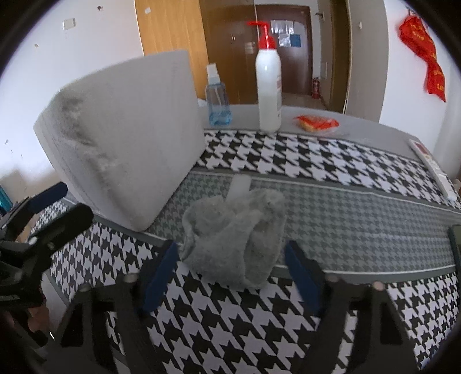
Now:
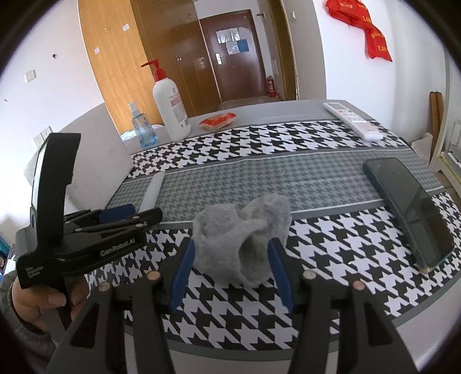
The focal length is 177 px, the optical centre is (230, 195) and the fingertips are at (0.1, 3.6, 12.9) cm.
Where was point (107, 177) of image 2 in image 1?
[174, 160]
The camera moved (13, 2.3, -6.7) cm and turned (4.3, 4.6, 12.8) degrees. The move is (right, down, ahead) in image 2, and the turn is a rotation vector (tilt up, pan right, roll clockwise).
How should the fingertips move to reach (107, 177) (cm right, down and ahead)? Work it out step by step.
Match in image 1: (174, 160)
Lens distortion: too large to triangulate
Estimated depth ≈ 25.1 cm
Right of the camera ≈ -21.4 cm
Down from the camera ≈ -3.3 cm
Offset = (right, down, depth) − fingertips = (-21.4, -3.3, 25.1) − (0.1, 3.6, 12.9) = (-21.5, -6.9, 12.2) cm
Between the fingers? no
